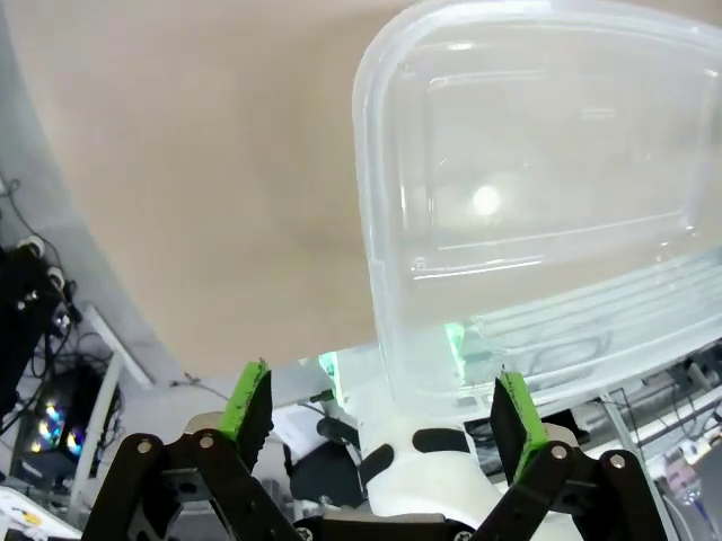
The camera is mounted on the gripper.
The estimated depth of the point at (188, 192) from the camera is 0.23 metres.
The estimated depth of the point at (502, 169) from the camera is 0.24 metres.
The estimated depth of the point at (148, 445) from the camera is 0.09 metres.
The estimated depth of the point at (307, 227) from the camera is 0.25 metres.
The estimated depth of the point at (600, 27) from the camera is 0.19 metres.
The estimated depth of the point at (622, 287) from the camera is 0.31 metres.
